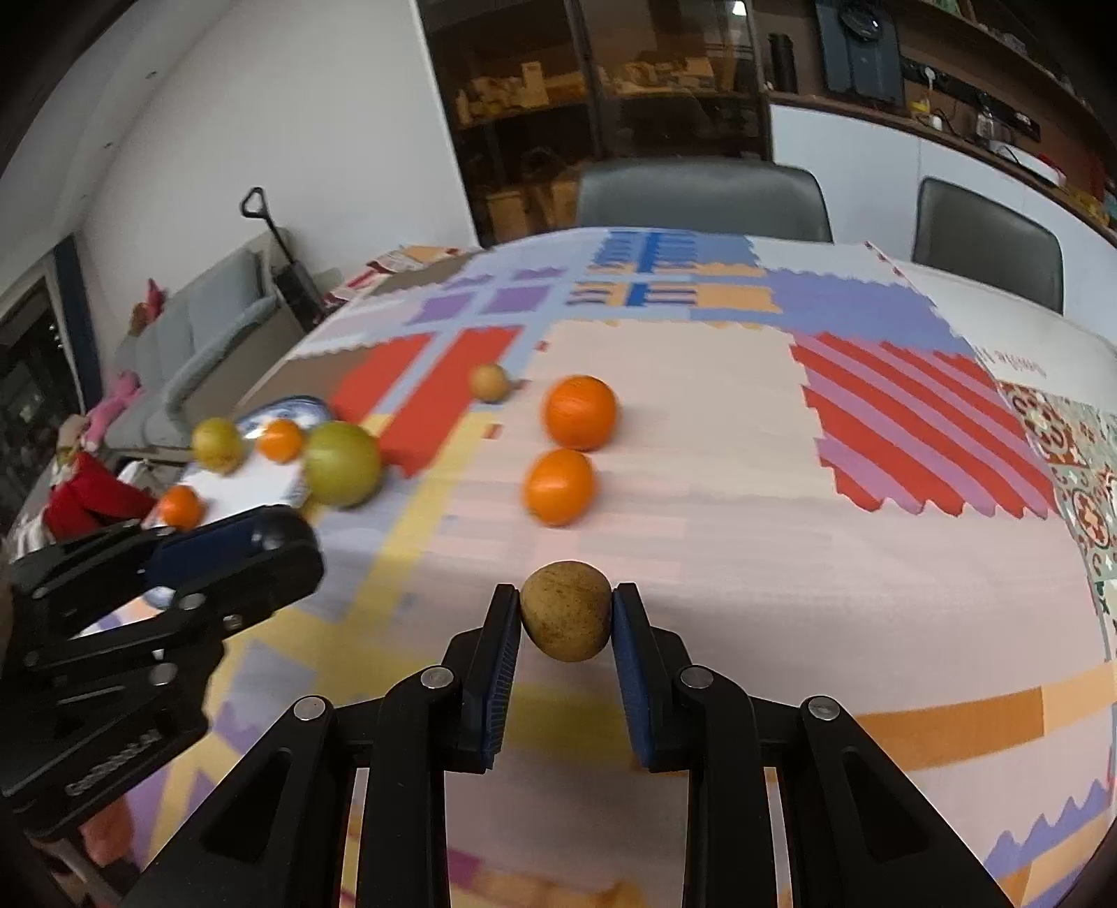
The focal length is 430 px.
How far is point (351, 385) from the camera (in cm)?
33.7
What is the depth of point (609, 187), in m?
0.502
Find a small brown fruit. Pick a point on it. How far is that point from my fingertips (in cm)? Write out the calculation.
Where the fingertips would meet: at (569, 600), depth ~ 12.9 cm
Small brown fruit: at (567, 610), depth ~ 11.0 cm
Ahead = object depth - fingertip depth = 11.0 - 12.9 = -1.9 cm
Right of the fingertips ~ -0.1 cm
Down from the fingertips ~ -0.3 cm
Distance = sqrt(ahead**2 + right**2 + down**2) = sqrt((-1.9)**2 + (-0.1)**2 + (-0.3)**2) = 1.9 cm
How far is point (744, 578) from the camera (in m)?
0.160
